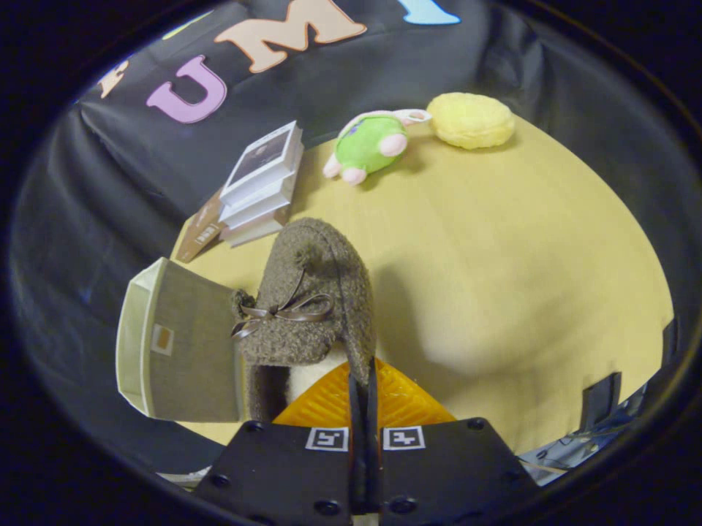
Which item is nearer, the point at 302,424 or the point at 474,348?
the point at 302,424

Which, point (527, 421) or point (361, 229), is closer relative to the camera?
point (527, 421)

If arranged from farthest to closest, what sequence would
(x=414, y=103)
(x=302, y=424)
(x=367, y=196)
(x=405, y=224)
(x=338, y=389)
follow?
(x=414, y=103) > (x=367, y=196) > (x=405, y=224) > (x=338, y=389) > (x=302, y=424)

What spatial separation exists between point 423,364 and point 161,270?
1.201 ft

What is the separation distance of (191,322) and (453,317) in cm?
35.2

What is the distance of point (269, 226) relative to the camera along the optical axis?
0.438m

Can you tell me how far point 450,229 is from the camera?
30.2 centimetres

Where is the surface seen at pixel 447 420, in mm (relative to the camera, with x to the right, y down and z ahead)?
(38, 73, 71)

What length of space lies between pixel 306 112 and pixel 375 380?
0.804 metres

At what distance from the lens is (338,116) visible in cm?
62.1

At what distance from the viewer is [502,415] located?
16.4 centimetres

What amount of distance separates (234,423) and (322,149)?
71.0 cm

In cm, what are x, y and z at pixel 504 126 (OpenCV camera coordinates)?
(25.1, -26.9, 27.6)

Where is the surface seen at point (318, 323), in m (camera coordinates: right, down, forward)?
(-0.019, 0.040, 0.135)

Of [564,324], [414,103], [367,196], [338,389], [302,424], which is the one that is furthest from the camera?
[414,103]

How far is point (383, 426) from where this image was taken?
0.237ft

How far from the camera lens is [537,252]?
0.234 m

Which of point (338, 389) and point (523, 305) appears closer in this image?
point (338, 389)

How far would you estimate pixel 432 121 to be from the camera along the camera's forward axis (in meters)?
0.350

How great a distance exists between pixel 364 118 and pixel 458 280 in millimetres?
337

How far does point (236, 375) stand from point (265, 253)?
0.255 meters

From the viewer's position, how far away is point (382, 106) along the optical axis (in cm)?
57.6

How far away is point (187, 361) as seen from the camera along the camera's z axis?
24.7 centimetres
